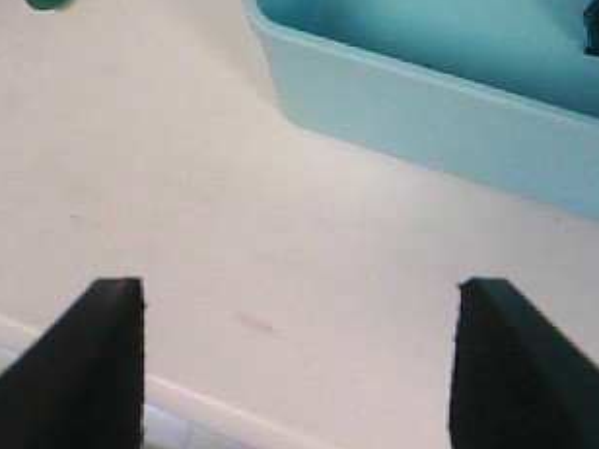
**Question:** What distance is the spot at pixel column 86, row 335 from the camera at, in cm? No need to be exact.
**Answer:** 10

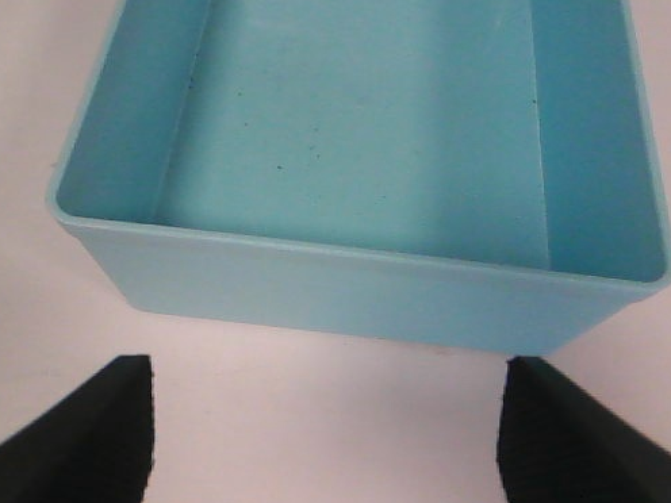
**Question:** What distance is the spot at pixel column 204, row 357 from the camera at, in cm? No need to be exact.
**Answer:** 32

